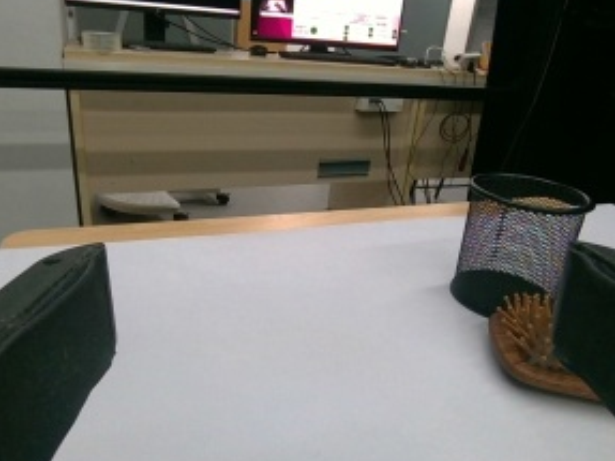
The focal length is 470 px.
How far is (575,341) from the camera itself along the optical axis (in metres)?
0.09

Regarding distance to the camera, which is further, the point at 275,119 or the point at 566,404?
the point at 275,119

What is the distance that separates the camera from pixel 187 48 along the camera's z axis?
1.59 m

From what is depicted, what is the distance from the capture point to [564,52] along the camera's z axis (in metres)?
1.42

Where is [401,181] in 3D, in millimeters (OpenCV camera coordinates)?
(362, -192, 1827)

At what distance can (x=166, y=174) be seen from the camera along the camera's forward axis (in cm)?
148.8

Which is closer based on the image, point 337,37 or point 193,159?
point 193,159

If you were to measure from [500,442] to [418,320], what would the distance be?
118 millimetres

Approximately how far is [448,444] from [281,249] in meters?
0.25

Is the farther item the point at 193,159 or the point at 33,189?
the point at 193,159

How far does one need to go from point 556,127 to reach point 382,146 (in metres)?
0.56

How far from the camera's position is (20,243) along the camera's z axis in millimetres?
459

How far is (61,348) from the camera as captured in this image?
0.227 ft

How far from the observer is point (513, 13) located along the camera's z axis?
1.40 metres

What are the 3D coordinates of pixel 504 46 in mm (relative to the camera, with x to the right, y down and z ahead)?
(594, -558, 1434)

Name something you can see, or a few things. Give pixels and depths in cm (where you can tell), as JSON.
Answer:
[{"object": "mesh cup", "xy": [517, 241]}, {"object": "desk", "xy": [256, 136], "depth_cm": 154.3}]

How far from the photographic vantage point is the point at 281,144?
62.58 inches

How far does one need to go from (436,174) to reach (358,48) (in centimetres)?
59.4
